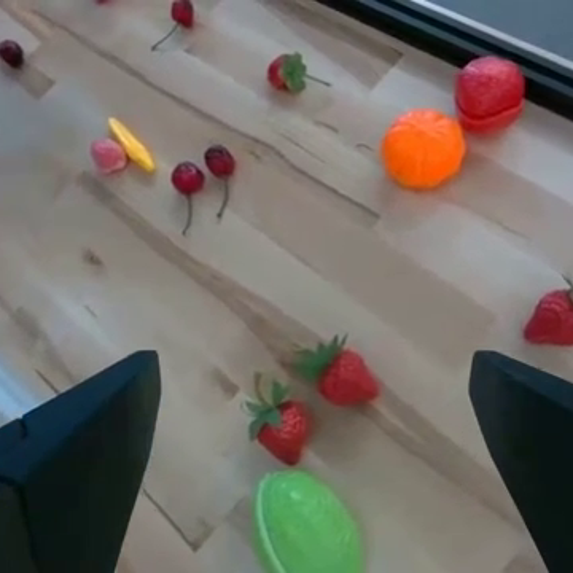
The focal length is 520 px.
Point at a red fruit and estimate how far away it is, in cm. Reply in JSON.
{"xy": [564, 320], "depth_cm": 27.6}
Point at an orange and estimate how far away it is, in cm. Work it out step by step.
Pixel: (422, 142)
Endpoints: (410, 188), (436, 110)
Size in pixels = sqrt((436 - 410)^2 + (188 - 110)^2) = 82 px
True size ≈ 5.1 cm
Depth = focal length * true size / size in pixels = 520 * 5.1 / 82 = 32.3 cm
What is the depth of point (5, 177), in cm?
43.5
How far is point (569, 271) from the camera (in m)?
0.307
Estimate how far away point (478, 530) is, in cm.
27.2
